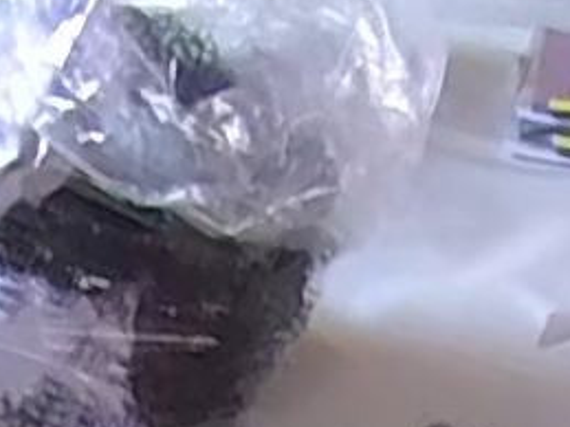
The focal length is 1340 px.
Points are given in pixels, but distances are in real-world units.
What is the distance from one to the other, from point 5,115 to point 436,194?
1.352 ft

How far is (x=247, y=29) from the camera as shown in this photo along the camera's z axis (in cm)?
58.0

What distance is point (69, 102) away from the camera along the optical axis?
449 millimetres

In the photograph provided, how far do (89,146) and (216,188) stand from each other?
4.8 cm

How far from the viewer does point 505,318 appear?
2.446 ft

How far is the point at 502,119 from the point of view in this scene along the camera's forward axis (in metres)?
1.011

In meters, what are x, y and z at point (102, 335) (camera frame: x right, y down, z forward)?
(-0.075, 0.050, 0.546)

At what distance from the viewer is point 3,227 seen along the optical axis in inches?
20.76

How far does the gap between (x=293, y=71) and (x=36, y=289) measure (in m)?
0.147

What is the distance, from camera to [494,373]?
70.3 cm

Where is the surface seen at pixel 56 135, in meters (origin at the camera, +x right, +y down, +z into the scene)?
(-0.079, -0.027, 0.456)

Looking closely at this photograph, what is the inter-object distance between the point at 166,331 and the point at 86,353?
3.5 centimetres

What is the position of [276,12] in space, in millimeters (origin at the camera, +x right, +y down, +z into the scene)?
(-4, -86, 573)

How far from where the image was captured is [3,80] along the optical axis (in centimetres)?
50.7

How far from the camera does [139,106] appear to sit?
44.9 centimetres

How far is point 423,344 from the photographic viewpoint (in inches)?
28.55
